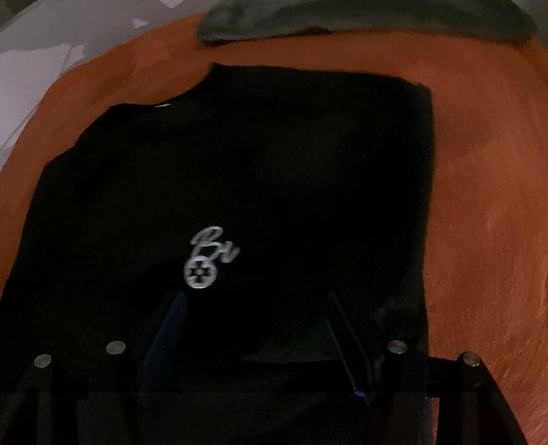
Query: How far does the camera sit from pixel [414, 356]? Reply in plain English.
Result: Approximately 7.1 cm.
Query: How far does the camera sit from pixel [139, 332]? Reply in plain English.
Result: Approximately 8.1 cm.
Query: How far does the camera sit from pixel [415, 368]? Reply in plain English.
Result: Approximately 6.5 cm.
Query: How far does the camera sit from pixel [354, 311]? Reply in plain English.
Result: Approximately 9.7 cm.
Query: How far does the camera sit from pixel [403, 34]? Reply in plain English.
Result: Approximately 30.0 cm.
Query: How far does the camera sit from pixel [370, 366]? Reply in plain English.
Result: Approximately 7.0 cm.
Query: Say the depth of pixel [394, 394]. Reply in plain English.
Result: Its depth is about 5.6 cm.
Query: need distance pixel [415, 368] to pixel [139, 332]
Reply in plain English.
Result: Roughly 9.2 cm.
